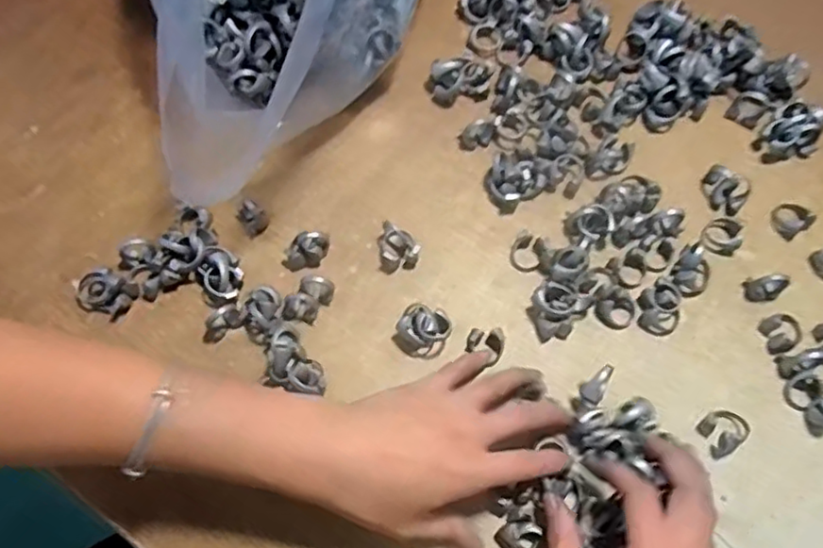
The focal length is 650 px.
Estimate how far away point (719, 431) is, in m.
0.38
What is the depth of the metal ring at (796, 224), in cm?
43.8
